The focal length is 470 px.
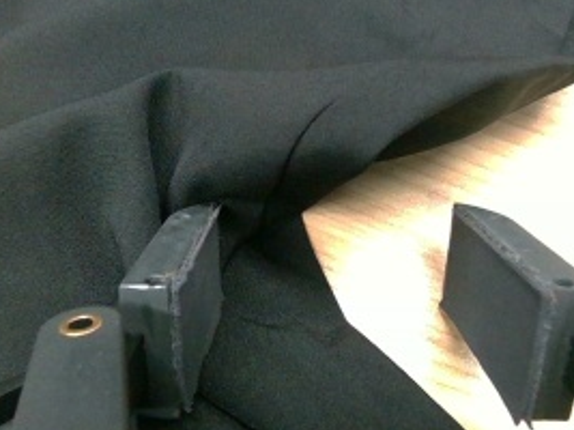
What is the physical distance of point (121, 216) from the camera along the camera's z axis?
0.351 feet

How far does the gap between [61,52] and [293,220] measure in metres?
0.087

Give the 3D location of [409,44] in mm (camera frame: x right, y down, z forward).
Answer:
(38, -53, 143)

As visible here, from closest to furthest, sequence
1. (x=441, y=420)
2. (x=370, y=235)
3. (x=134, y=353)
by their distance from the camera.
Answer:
(x=134, y=353), (x=441, y=420), (x=370, y=235)

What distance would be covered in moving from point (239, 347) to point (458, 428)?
45 mm

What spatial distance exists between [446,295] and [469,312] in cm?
2.2

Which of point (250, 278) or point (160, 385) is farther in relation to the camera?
point (250, 278)

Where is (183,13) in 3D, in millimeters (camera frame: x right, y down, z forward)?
(-32, -62, 144)

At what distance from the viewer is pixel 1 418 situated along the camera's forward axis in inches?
2.58

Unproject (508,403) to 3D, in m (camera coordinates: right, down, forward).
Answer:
(0.037, 0.032, 0.078)

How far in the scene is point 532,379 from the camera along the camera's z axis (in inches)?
2.83

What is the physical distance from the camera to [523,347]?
0.074 m

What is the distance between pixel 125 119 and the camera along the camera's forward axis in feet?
0.365

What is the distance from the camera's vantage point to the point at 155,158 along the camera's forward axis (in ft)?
0.377

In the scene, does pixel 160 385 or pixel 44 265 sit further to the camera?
pixel 44 265

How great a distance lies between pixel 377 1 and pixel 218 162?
0.282 ft

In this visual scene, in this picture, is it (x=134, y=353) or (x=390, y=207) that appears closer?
(x=134, y=353)

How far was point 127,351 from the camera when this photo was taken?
66mm

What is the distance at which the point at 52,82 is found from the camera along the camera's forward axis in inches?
5.23

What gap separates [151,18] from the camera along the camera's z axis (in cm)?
14.3

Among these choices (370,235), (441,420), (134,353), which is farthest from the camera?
(370,235)

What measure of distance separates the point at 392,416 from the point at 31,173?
0.094 metres

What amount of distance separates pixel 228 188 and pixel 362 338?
0.142 ft
